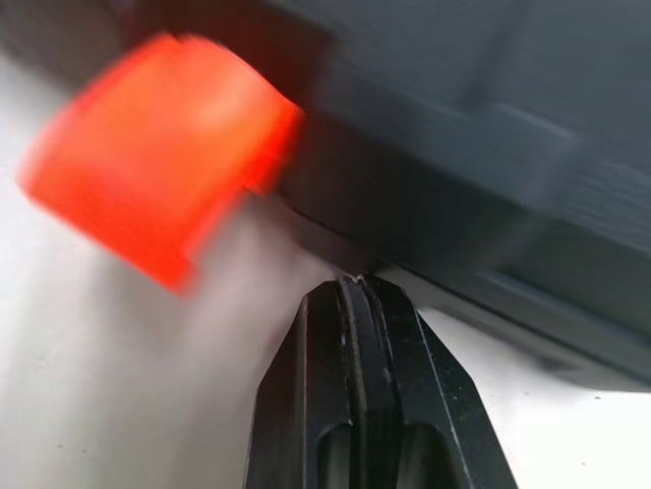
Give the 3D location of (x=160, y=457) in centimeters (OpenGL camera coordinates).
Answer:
(-3.7, -4.7, -8.8)

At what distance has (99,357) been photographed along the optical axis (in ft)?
0.311

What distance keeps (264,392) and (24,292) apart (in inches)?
2.94

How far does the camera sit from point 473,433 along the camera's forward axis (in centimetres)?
5.5

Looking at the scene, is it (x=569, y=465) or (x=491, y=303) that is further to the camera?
(x=569, y=465)

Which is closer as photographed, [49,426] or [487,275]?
[487,275]

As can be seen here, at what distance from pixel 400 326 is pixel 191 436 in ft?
0.186

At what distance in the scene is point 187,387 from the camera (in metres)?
0.094

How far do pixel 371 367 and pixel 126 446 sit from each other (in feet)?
0.211

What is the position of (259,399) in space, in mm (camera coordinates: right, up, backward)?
(-10, -24, -63)

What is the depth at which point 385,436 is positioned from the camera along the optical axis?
0.057 metres

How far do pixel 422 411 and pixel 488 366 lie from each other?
5.3 cm

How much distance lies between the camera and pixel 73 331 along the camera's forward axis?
96 millimetres

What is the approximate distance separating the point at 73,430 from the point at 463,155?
0.099m

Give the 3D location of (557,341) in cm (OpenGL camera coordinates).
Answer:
(4.4, -1.8, -7.5)

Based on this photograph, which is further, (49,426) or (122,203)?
(49,426)

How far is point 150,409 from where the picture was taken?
92 millimetres

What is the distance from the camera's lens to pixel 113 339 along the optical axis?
96 mm

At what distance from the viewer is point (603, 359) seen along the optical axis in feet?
0.240

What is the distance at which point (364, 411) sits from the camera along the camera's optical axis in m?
0.057

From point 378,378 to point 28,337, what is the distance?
0.087 meters
